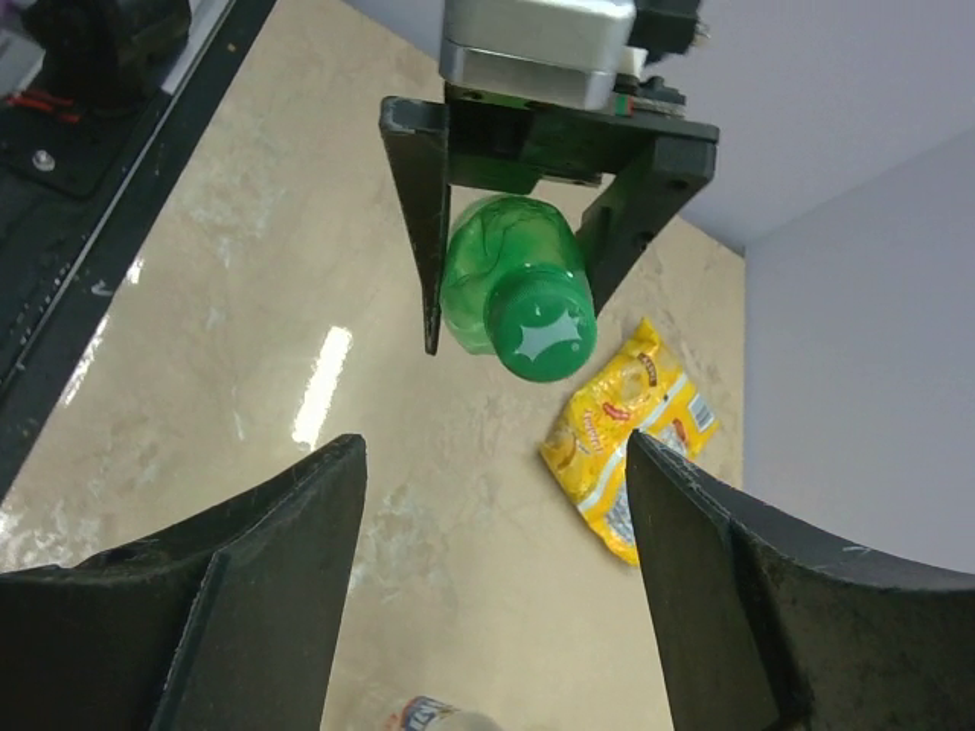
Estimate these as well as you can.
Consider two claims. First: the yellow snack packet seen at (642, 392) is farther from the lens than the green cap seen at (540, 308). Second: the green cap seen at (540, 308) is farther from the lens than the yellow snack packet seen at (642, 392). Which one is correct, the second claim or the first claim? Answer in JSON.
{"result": "the first claim"}
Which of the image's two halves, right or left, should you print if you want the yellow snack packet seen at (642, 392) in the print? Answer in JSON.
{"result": "right"}
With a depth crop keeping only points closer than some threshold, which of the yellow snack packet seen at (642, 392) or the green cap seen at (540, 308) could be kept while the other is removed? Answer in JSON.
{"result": "the green cap"}
